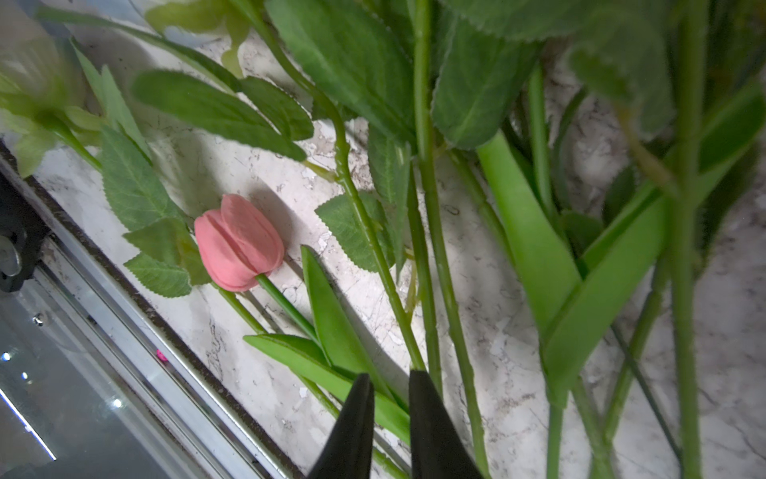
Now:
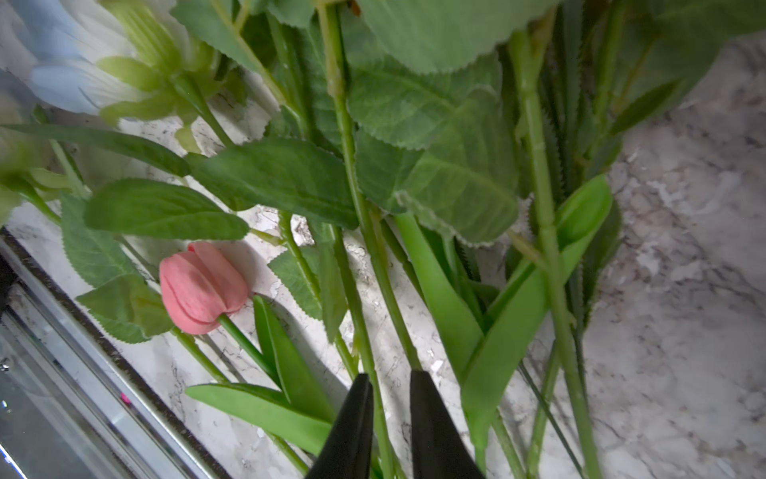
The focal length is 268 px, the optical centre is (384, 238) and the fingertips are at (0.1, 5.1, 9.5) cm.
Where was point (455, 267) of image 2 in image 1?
[548, 202]
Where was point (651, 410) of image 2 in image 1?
[755, 372]
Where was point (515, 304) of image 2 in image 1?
[626, 241]
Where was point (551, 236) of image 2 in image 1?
[692, 152]
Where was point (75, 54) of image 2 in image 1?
out of view
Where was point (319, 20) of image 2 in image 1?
out of view
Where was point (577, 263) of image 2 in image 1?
[711, 192]
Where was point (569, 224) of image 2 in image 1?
[713, 139]
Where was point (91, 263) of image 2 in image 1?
[132, 207]
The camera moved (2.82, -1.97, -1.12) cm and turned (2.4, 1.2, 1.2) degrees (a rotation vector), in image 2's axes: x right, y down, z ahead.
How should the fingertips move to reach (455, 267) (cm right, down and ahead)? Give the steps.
Match in image 1: (548, 202)
Lens distortion: small
With the camera's turn undone = (548, 202) rotated by (-2.4, -1.2, -1.2) degrees = (539, 210)
Parallax in x = 539 - 455 = 84 px
Pixels from centre = 539 - 384 = 155 px
Depth = (focal length * move right - pixels from centre * move ahead) / parallax = (268 * 2.82 - 155 * (-1.12)) / 84 = (755.76 - (-173.6)) / 84 = 929.36 / 84 = 11.1 cm
Right of the camera = (x - centre x) * depth / focal length = (455 - 384) * 11.1 / 268 = 2.9 cm
Down from the camera = (y - centre y) * depth / focal length = (267 - 238) * 11.1 / 268 = 1.2 cm
From the fingertips = (right, down, depth) - fingertips = (2.9, 1.2, 11.1) - (0.1, 5.1, 9.5) = (2.8, -3.9, 1.6) cm
Would closing now pinch that exact spot? no
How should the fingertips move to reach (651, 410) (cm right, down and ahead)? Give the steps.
Match in image 1: (755, 372)
Lens distortion: small
With the camera's turn undone = (755, 372) rotated by (-2.4, -1.2, -1.2) degrees = (749, 374)
Parallax in x = 749 - 651 = 98 px
Pixels from centre = 749 - 384 = 365 px
Depth = (focal length * move right - pixels from centre * move ahead) / parallax = (268 * 2.82 - 365 * (-1.12)) / 98 = (755.76 - (-408.8)) / 98 = 1164.56 / 98 = 11.9 cm
Right of the camera ~ 11.9 cm
Down from the camera ~ 7.2 cm
From the fingertips = (right, down, depth) - fingertips = (11.9, 7.2, 11.9) - (0.1, 5.1, 9.5) = (11.8, 2.1, 2.4) cm
Would closing now pinch that exact spot? no
